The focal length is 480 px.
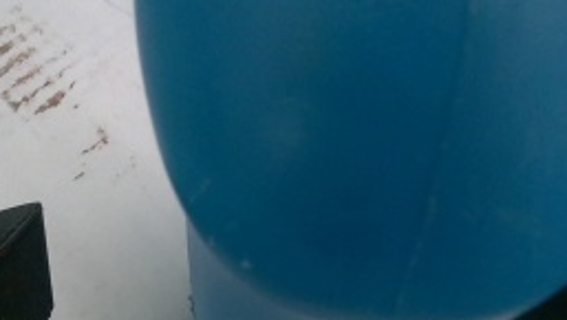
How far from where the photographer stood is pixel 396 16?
33 millimetres

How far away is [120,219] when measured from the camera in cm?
19.1

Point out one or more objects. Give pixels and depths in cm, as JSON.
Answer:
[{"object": "bottle", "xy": [407, 118], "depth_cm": 3.4}]

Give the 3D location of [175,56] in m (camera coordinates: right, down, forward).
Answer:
(-0.009, -0.009, 0.039)

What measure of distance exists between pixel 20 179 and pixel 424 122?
0.665 ft

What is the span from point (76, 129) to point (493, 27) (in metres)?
0.209

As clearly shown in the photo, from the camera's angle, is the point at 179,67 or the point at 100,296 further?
the point at 100,296

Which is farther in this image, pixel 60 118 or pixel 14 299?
pixel 60 118

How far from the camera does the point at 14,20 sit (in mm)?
242

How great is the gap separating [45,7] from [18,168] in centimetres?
10.1

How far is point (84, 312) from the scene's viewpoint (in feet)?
0.558

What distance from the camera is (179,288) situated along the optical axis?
0.180 m

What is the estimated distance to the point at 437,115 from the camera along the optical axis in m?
0.034

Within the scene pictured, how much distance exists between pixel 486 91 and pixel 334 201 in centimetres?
1.2

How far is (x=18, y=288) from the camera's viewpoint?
76 millimetres

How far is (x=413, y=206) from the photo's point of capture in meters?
0.036

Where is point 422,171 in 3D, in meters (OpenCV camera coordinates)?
(0.010, 0.001, 0.035)
